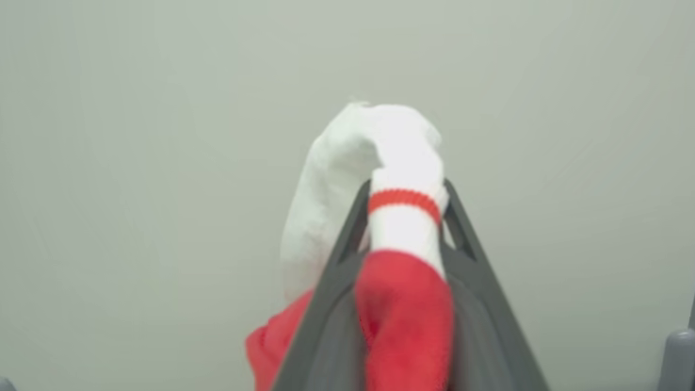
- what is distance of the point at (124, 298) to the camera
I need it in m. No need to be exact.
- about 0.63 meters
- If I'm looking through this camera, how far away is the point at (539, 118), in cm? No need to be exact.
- about 44 centimeters
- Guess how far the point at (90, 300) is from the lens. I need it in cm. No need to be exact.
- about 64 centimeters
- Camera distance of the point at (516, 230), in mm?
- about 507 millimeters
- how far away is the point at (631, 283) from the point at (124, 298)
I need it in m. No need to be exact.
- about 0.62 meters
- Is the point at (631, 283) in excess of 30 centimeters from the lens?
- yep
